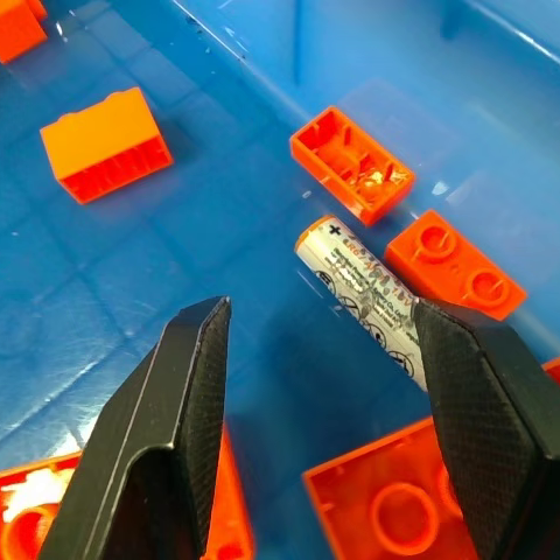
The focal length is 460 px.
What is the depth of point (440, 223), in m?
0.12
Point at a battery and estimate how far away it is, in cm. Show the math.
Pixel: (363, 299)
Edges: (357, 319), (398, 280)
Span in the image = √((398 − 357)² + (319 − 280)²) = 57 px
Physical span ≈ 1.5 cm
Depth = focal length × physical span ÷ span in the image = 460 × 1.5 ÷ 57 = 12.1 cm
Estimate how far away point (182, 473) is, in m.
0.06
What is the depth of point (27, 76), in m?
0.18
